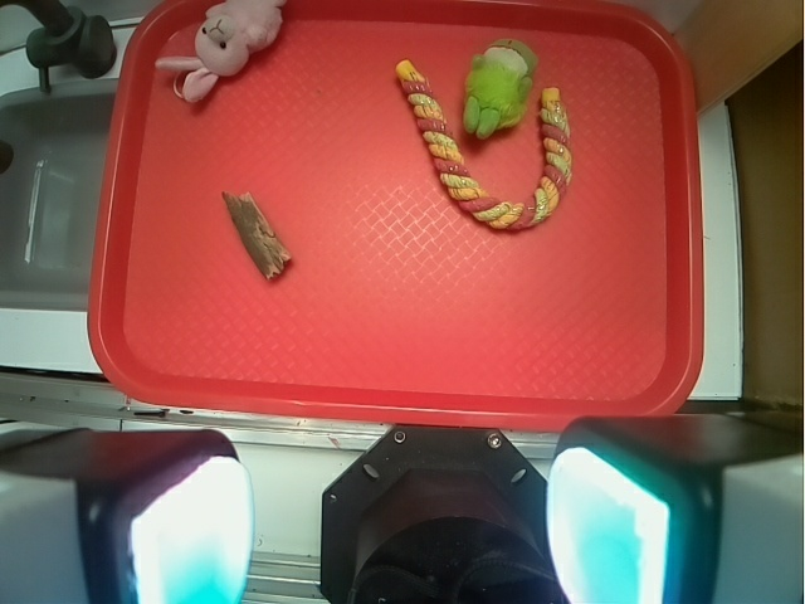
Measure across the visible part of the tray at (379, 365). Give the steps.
Real size ≈ 41.5 cm
Edges: (99, 215), (699, 215)
Size in the image = 699 - 99 = 600 px
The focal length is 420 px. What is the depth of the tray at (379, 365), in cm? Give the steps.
Distance = focal length * real size / size in the image = 420 * 41.5 / 600 = 29.1 cm
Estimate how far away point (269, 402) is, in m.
0.27
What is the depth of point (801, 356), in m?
0.23
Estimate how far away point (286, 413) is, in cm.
27.0
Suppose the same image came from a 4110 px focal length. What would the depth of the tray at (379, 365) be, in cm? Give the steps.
Distance = focal length * real size / size in the image = 4110 * 41.5 / 600 = 284.3 cm
